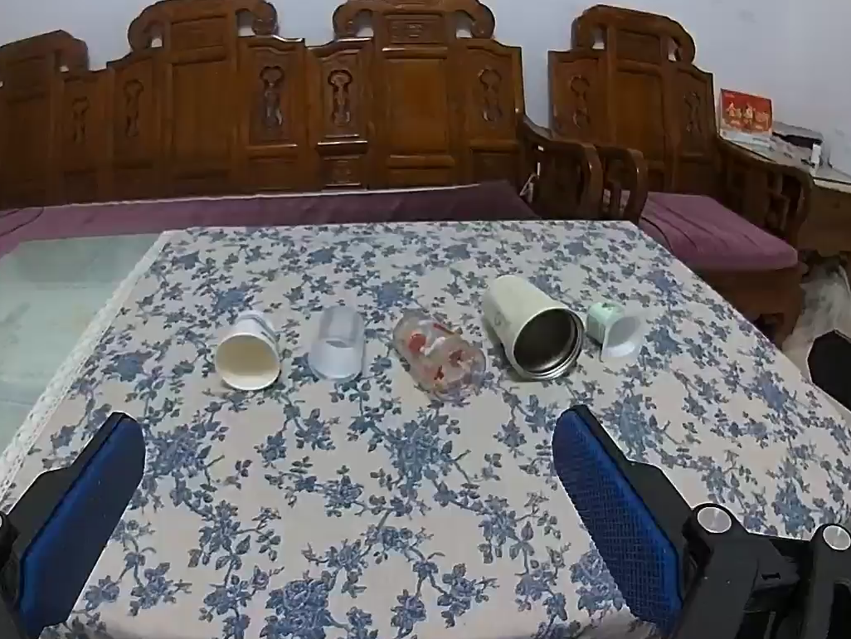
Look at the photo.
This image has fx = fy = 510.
**If the cream steel-lined tumbler were shoved straight toward the white paper cup @ (250, 354), which way would it slide in the camera's view, left or right?**
left

**If some code reports x(the cream steel-lined tumbler) < x(the white paper cup @ (250, 354)) for this photo, which way across the image, left or right, does its x-axis run?**
left

**To slide the small pale green cup @ (615, 329) toward the centre of the photo, which side of it should I push, right or left?**
right

